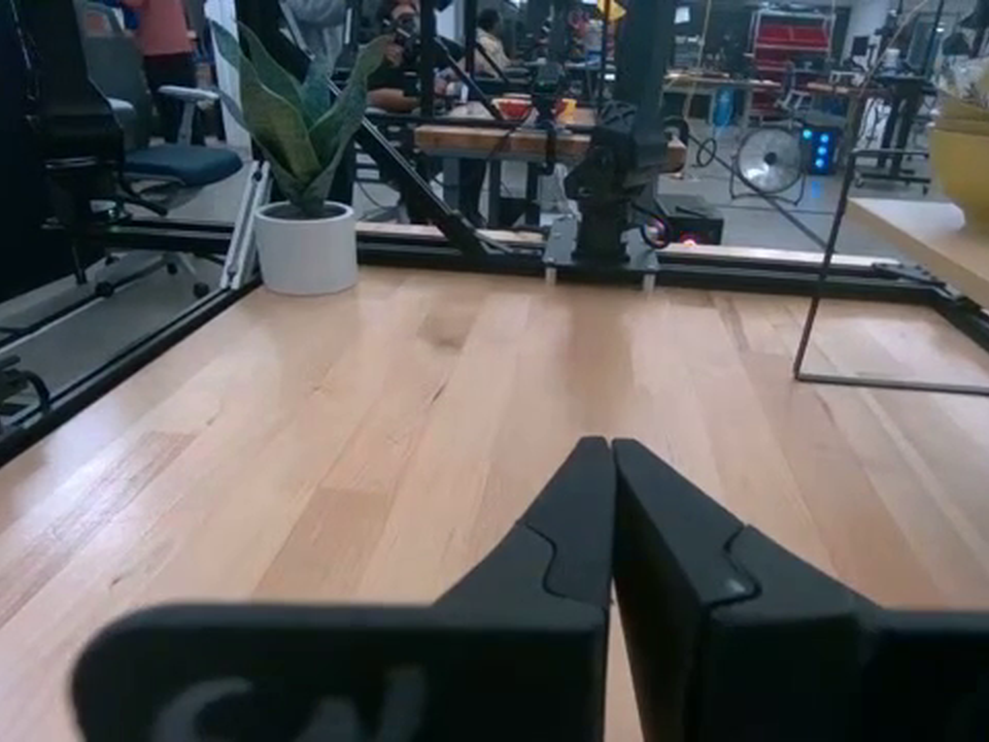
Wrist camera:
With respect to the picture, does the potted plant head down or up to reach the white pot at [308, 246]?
down
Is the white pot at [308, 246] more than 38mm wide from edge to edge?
yes
